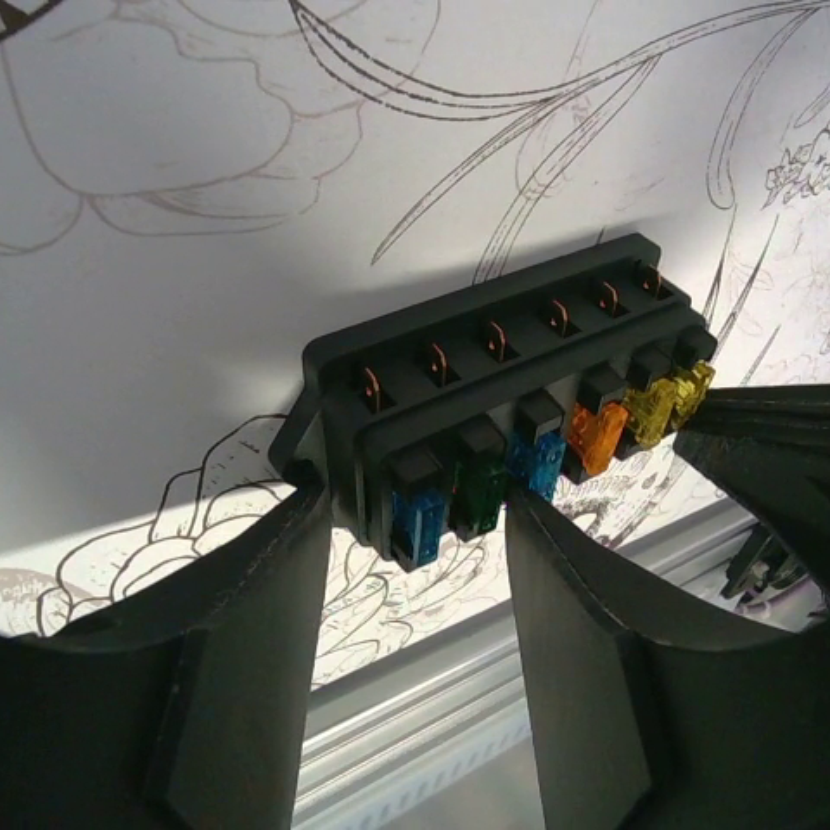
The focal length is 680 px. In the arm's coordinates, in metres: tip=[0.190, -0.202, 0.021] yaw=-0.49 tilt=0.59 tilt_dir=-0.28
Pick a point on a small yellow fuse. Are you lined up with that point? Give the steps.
Small yellow fuse: at (692, 381)
Spot straight below the gripper: (394, 499)
Gap right in the image: about 0.072 m
Gap up in the image: about 0.012 m
Image right, in the arm's axes = (cos(yaw), sin(yaw)) = (cos(-0.49), sin(-0.49)) = (0.882, -0.471)
Image up, in the arm's axes = (-sin(yaw), cos(yaw)) = (0.471, 0.882)
Move = gap right * image right + gap up * image up = 0.072 * (0.882, -0.471) + 0.012 * (0.471, 0.882) = (0.069, -0.023) m
New position = tip + move = (0.190, -0.202) + (0.069, -0.023) = (0.259, -0.225) m
Distance to move = sqrt(0.069^2 + (-0.023)^2) = 0.073 m
Lined up (within 0.02 m)? 0.073 >= 0.02, so no
